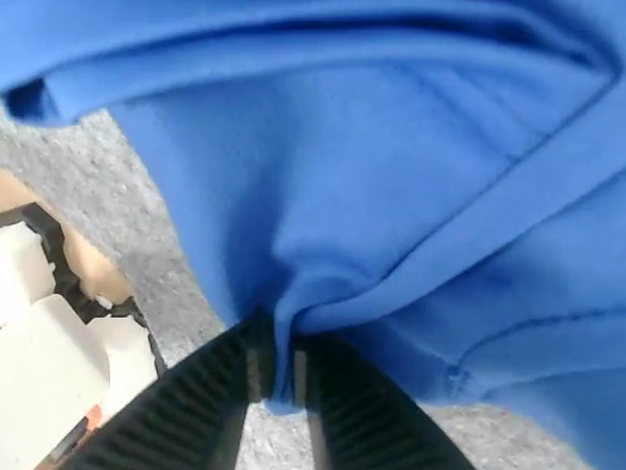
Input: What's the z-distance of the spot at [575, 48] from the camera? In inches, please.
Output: It's about 3 in away.
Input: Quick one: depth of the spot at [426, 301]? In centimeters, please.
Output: Maybe 12 cm.
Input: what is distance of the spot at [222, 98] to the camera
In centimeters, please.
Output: I'd estimate 10 cm.
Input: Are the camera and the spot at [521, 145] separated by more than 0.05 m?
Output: yes
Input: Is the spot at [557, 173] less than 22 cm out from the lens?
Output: yes
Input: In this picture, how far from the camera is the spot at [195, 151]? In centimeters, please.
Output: Looks like 11 cm.
